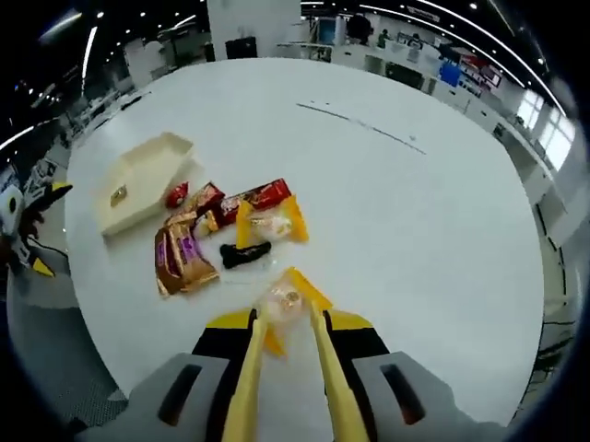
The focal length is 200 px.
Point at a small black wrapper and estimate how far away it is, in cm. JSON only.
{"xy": [234, 257], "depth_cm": 18.0}
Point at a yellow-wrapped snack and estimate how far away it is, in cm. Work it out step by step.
Pixel: (283, 221)
Edges: (236, 225), (302, 217)
Size in the image = √((302 − 236)² + (225 − 217)²) = 66 px
True size ≈ 6.7 cm
Depth = focal length × true size ÷ size in the image = 200 × 6.7 ÷ 66 = 20.3 cm
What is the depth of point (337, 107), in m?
0.373
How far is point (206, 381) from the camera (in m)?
0.044
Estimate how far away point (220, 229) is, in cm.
20.7
